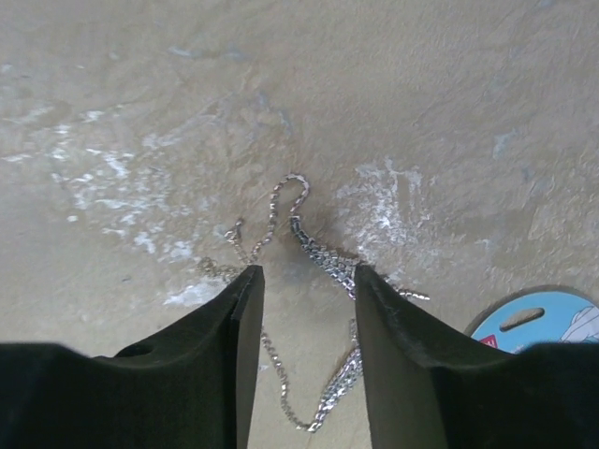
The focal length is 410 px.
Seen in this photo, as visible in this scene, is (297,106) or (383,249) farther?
(383,249)

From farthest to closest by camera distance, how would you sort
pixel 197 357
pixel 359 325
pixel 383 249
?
pixel 383 249 → pixel 359 325 → pixel 197 357

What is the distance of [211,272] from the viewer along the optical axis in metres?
0.169

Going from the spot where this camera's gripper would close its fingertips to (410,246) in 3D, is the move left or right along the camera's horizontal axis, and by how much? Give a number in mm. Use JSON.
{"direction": "right", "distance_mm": 44}

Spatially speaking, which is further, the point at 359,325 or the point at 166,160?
the point at 166,160

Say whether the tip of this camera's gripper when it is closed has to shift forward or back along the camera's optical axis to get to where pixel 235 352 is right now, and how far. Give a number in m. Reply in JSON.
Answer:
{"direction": "back", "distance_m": 0.061}

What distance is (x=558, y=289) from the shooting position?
185 millimetres

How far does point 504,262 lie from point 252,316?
0.406 ft

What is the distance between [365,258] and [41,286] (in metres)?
0.133

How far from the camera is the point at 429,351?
71 millimetres

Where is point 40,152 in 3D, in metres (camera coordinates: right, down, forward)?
(-0.094, -0.026, 0.149)

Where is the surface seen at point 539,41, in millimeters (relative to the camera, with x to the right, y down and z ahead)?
(90, -69, 150)

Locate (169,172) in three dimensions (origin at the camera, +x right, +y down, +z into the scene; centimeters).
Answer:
(-4.9, -2.0, 15.5)

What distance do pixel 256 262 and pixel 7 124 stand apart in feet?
0.334

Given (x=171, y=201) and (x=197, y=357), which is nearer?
(x=197, y=357)

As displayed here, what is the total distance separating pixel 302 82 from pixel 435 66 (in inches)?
1.97

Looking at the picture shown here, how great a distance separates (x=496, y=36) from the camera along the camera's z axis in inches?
5.82

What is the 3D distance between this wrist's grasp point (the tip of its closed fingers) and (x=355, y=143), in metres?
0.053

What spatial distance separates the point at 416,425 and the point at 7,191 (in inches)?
6.37

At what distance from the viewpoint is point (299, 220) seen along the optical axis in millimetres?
165

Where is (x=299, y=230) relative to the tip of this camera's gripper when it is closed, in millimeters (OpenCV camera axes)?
(-3, -15, 17)

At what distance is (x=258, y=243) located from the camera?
0.167m

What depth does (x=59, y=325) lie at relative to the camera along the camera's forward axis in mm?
172

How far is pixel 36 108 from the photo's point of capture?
0.144 m

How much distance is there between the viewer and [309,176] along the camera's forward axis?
0.523 ft

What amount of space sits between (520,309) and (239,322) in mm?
150

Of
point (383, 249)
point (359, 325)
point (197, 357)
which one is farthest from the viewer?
point (383, 249)
